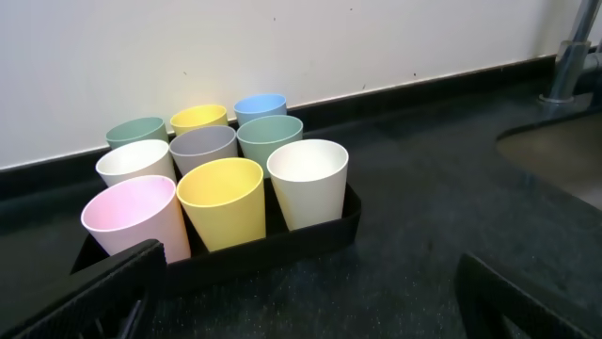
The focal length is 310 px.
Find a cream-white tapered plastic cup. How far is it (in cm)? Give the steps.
Pixel: (308, 163)
Opposite edges: (302, 140), (322, 221)
Size in pixels = √((322 − 302)² + (221 − 140)²) = 83 px
Actual size ≈ 8.3 cm
Depth = focal length × actual size / size in pixels = 310 × 8.3 / 83 = 31.0 cm
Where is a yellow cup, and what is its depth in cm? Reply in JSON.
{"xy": [220, 187], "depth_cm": 29.4}
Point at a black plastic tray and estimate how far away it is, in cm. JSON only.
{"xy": [195, 272], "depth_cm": 26.2}
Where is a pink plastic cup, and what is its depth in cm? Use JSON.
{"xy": [145, 201], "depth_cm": 28.7}
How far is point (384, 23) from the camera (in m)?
0.47
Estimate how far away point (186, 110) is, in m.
0.44
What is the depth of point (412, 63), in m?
0.52
